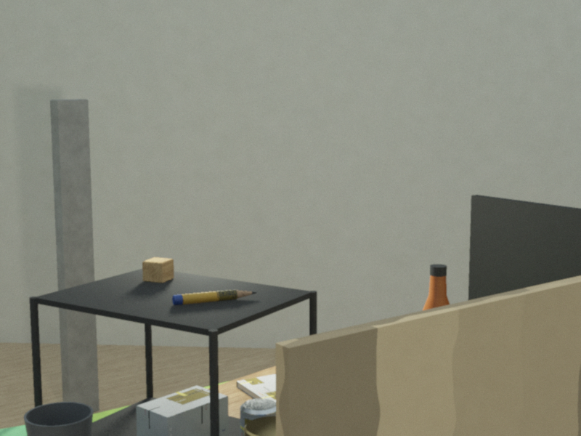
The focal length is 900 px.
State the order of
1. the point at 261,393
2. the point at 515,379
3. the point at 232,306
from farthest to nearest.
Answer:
the point at 261,393
the point at 232,306
the point at 515,379

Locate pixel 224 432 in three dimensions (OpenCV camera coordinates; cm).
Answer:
(-10.3, 33.2, 139.9)

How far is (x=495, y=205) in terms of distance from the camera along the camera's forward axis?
2020 millimetres

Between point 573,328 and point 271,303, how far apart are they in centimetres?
43.3

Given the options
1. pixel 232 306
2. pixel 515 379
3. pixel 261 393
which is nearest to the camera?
pixel 515 379

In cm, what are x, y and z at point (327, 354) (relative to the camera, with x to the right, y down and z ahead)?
(3.4, 12.7, 84.1)

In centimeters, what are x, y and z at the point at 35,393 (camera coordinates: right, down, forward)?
(-38.5, 26.5, 136.2)

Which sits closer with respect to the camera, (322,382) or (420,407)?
(322,382)

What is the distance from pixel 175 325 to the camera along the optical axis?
1202 millimetres

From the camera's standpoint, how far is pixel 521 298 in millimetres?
1008

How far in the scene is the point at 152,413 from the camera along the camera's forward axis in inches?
52.45

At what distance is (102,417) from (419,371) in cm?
77.4

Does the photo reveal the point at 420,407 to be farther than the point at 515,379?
No

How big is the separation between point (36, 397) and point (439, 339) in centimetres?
70.4

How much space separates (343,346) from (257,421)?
0.311 m

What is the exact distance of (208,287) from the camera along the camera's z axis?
140.7 centimetres

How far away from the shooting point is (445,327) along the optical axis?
93.6cm

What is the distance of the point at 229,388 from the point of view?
165.9cm

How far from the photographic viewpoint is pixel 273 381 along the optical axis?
1.659m

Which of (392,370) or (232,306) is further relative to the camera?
(232,306)

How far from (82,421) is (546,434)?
0.595 m

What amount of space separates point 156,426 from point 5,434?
213 millimetres

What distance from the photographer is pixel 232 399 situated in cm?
160.3
